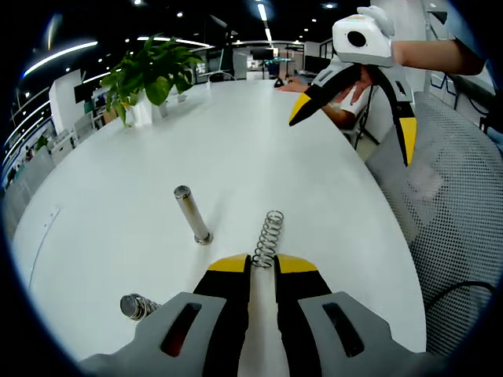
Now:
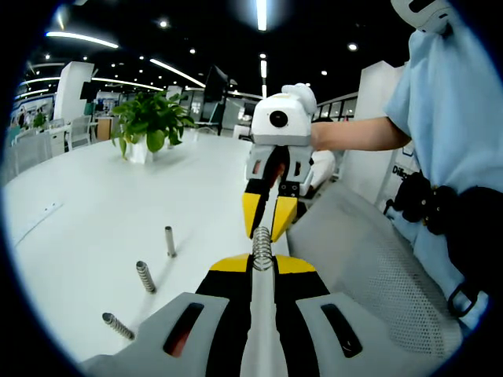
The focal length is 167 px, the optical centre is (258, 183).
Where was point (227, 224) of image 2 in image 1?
[284, 163]
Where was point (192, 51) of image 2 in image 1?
[180, 14]
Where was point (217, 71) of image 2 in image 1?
[213, 20]
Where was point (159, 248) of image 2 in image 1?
[179, 231]
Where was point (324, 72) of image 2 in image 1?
[328, 5]
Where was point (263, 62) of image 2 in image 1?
[260, 5]
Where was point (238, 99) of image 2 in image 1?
[242, 48]
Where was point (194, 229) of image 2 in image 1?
[234, 181]
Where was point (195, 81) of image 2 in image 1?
[192, 42]
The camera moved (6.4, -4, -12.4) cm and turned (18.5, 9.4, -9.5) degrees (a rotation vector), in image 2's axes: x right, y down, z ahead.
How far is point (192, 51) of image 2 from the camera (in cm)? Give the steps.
Same point in image 1: (180, 14)
Lens distortion: too large to triangulate
Depth ≈ 322.4 cm
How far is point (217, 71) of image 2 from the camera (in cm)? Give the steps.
Same point in image 1: (213, 20)
Lens distortion: too large to triangulate
Depth ≈ 153.9 cm
